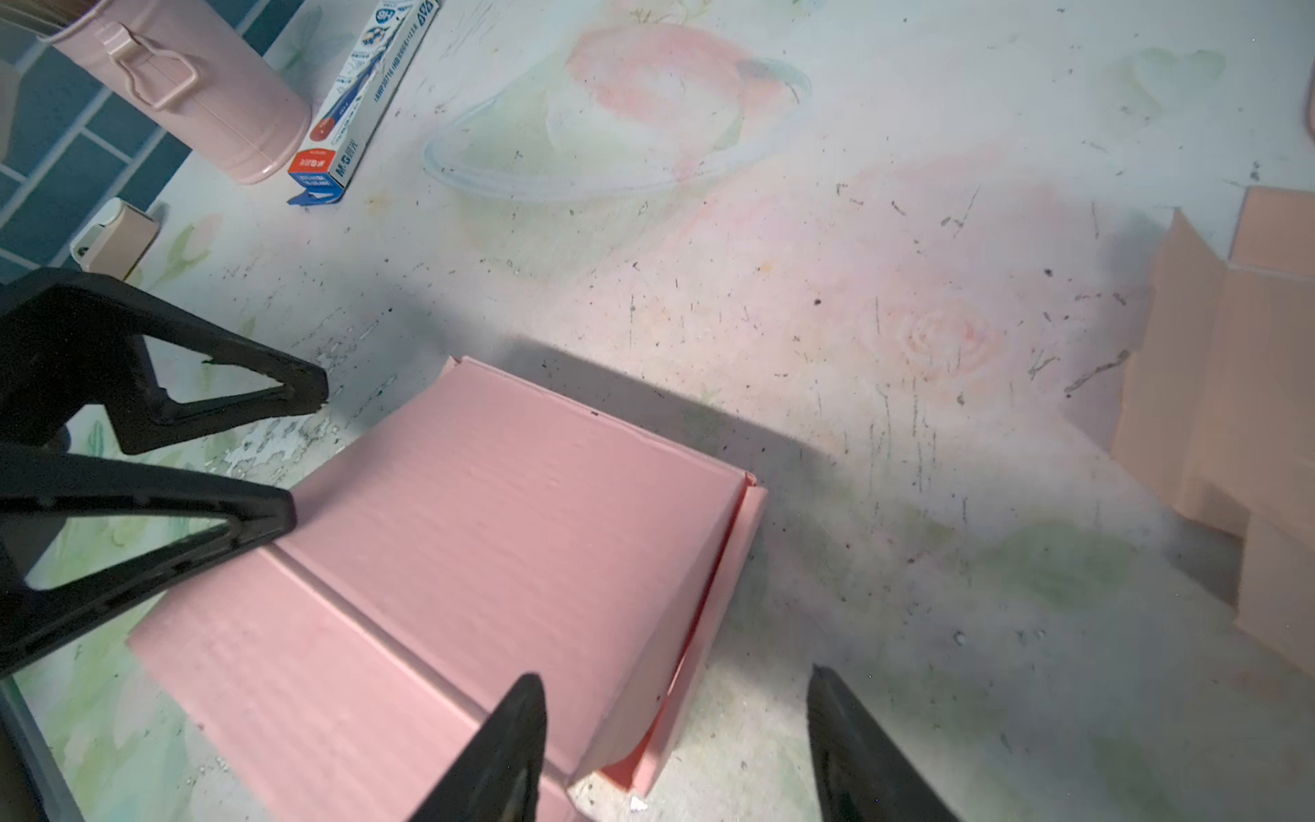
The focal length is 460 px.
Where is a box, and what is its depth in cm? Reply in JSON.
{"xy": [498, 512], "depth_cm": 15.5}
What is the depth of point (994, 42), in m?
0.243
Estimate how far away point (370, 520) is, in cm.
15.4
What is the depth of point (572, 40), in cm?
34.0
